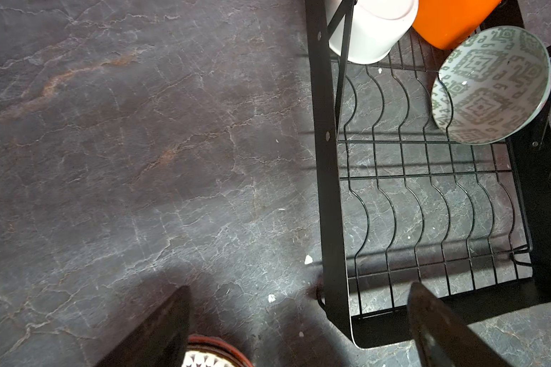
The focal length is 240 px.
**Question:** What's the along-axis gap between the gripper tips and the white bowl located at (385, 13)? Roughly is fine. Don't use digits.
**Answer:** two hundred nine millimetres

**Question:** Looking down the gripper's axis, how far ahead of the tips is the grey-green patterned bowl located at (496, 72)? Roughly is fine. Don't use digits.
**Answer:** two hundred forty-two millimetres

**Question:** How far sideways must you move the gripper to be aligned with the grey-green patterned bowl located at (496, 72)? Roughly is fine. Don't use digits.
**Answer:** right two hundred forty-two millimetres

